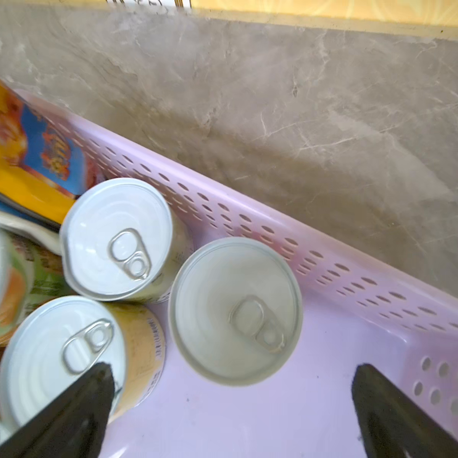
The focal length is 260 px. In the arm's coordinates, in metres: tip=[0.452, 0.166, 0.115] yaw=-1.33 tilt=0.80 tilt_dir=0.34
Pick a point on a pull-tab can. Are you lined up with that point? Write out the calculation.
Pull-tab can: at (236, 312)
Going straight down, the gripper lands at: (236, 360)
Offset right in the picture ~ 0.000 m
Offset up in the picture ~ 0.024 m
Picture right, in the arm's axes = (cos(yaw), sin(yaw)) = (cos(-1.33), sin(-1.33)) = (0.238, -0.971)
Picture up, in the arm's axes = (-sin(yaw), cos(yaw)) = (0.971, 0.238)
Move = offset right * picture right + offset up * picture up = 0.000 * (0.238, -0.971) + 0.024 * (0.971, 0.238) = (0.023, 0.006) m
New position = tip + move = (0.452, 0.166) + (0.023, 0.006) = (0.475, 0.172) m
Distance to move = sqrt(0.023**2 + 0.006**2) = 0.024 m
Lined up (within 0.02 m)? 0.024 >= 0.02, so no
